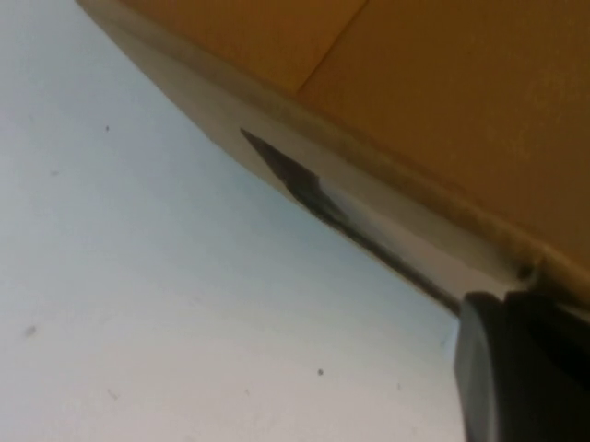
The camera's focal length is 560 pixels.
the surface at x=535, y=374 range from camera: 80 mm
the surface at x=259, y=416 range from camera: 341 mm
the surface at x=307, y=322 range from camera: 360 mm
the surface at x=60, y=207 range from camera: 423 mm
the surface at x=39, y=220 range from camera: 422 mm
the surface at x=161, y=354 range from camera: 366 mm
